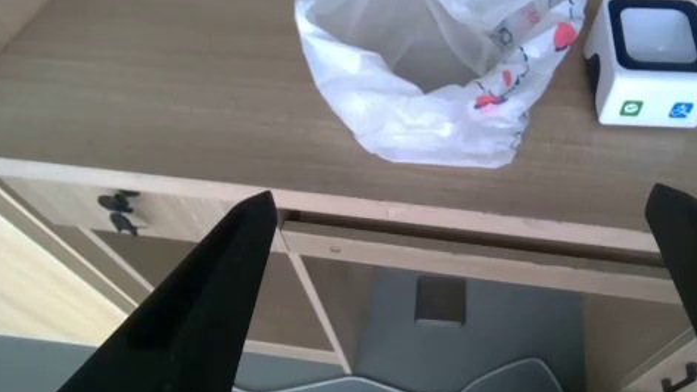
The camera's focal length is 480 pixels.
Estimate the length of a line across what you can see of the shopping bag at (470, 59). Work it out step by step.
True span ≈ 23.4 cm
Edge pixels: (305, 59), (562, 59)
Apparent span = 562 − 305 = 257 px
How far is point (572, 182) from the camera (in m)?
0.43
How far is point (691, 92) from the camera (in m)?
0.43
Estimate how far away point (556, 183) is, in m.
0.43
